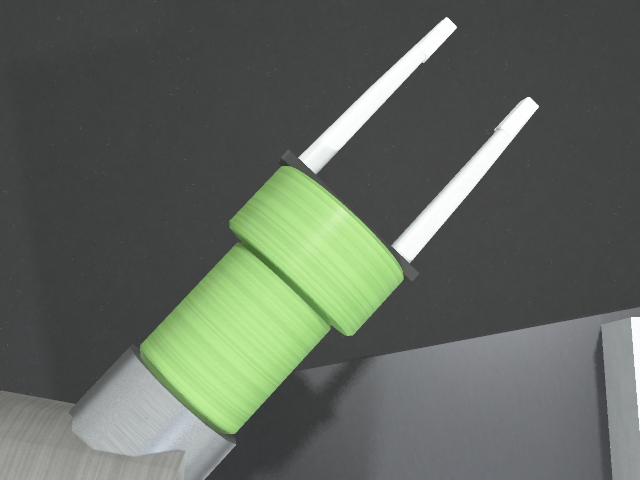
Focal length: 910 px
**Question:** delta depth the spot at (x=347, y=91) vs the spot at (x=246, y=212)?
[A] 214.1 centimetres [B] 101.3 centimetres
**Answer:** [B] 101.3 centimetres

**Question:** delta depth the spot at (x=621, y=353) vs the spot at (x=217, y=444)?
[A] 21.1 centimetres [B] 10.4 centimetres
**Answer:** [A] 21.1 centimetres

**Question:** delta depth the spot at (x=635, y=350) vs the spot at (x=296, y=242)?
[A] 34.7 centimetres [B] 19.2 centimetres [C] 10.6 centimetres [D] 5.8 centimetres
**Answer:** [B] 19.2 centimetres

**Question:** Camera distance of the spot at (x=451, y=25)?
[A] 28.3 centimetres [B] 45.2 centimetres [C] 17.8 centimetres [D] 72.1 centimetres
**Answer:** [B] 45.2 centimetres

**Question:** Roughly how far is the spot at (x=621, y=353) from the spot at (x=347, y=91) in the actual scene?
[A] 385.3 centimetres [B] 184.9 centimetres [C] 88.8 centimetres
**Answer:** [C] 88.8 centimetres

